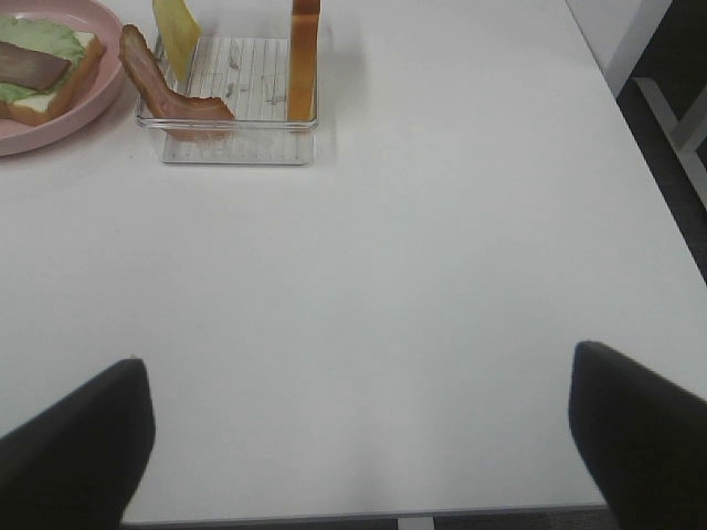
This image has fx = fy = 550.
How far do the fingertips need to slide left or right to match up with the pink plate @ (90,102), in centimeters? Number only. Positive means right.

-19.7

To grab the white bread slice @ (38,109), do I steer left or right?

left

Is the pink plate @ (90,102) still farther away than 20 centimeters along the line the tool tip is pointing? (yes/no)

Yes.

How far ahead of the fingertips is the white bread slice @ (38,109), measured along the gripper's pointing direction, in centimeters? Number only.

34.6

